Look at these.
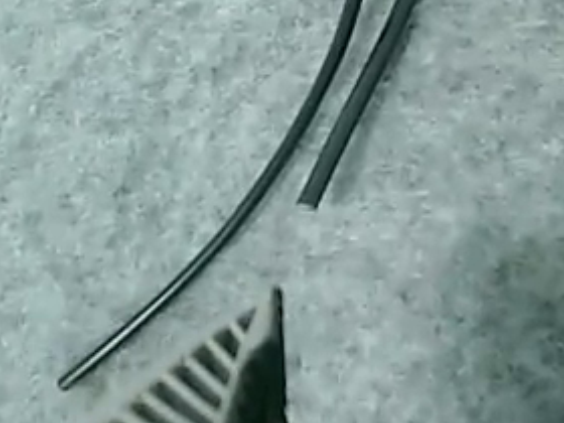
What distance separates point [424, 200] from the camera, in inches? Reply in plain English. Point [424, 200] is at a depth of 7.4 inches.
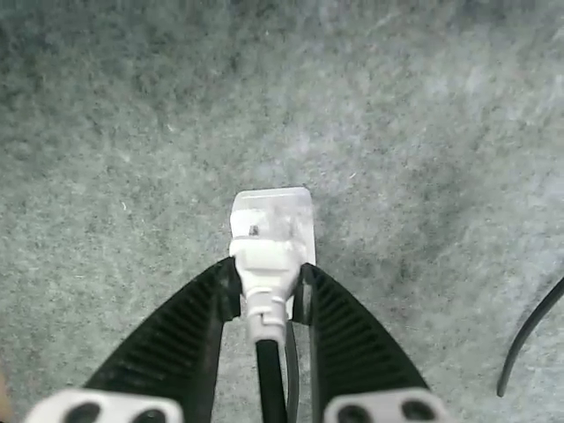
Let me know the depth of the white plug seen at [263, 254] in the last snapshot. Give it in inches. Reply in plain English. The range from the camera to the white plug seen at [263, 254] in the last snapshot is 4.9 inches.
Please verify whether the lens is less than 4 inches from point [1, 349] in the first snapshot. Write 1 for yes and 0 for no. 0
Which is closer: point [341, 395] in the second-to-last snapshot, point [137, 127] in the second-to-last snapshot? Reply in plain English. Of point [137, 127] in the second-to-last snapshot and point [341, 395] in the second-to-last snapshot, the one nearer the lens is point [341, 395] in the second-to-last snapshot.
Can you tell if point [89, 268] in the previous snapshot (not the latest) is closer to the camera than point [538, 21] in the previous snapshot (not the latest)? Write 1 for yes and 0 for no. 0
